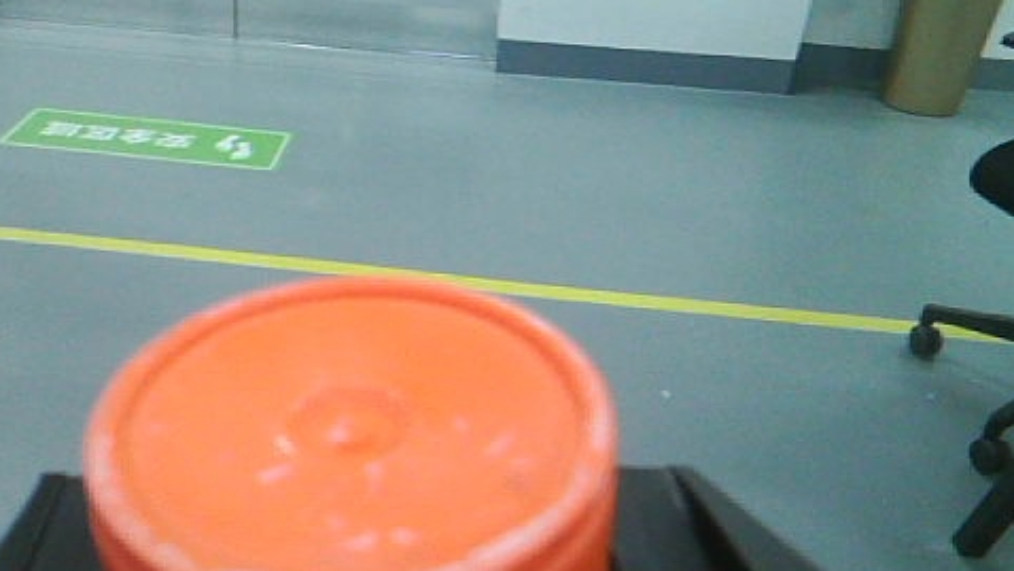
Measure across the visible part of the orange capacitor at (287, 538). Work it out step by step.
Real size ~ 4.3 cm
Opposite edges: (94, 538), (614, 538)
Size in the image = 614 - 94 = 520 px
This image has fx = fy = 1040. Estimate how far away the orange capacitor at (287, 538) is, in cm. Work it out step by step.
Distance from the camera = focal length * real size / size in the image = 1040 * 4.3 / 520 = 8.6 cm
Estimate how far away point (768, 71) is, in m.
3.411
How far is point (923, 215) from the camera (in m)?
2.640
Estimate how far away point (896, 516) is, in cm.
164.5
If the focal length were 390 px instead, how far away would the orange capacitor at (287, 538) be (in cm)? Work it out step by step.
Distance from the camera = focal length * real size / size in the image = 390 * 4.3 / 520 = 3.2 cm
